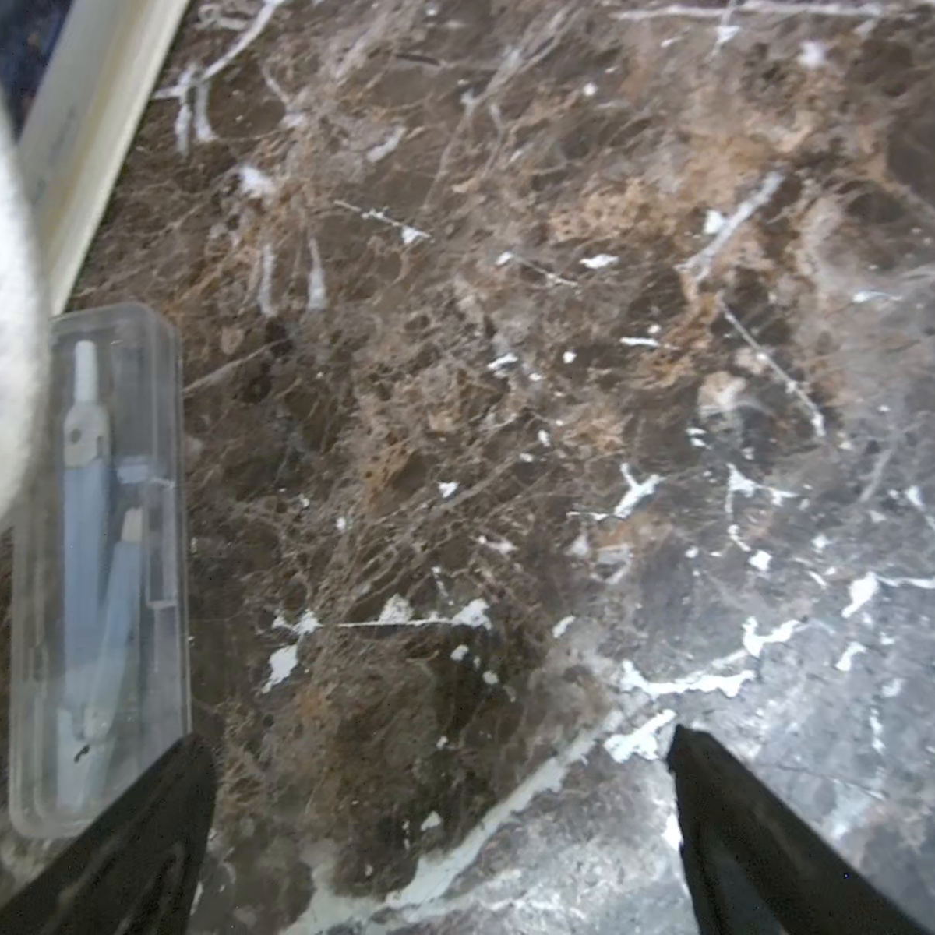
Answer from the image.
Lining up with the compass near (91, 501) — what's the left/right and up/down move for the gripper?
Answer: left 10.4cm; up 0.9cm
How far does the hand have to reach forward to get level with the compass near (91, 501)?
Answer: approximately 7.2cm
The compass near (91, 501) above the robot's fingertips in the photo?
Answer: yes
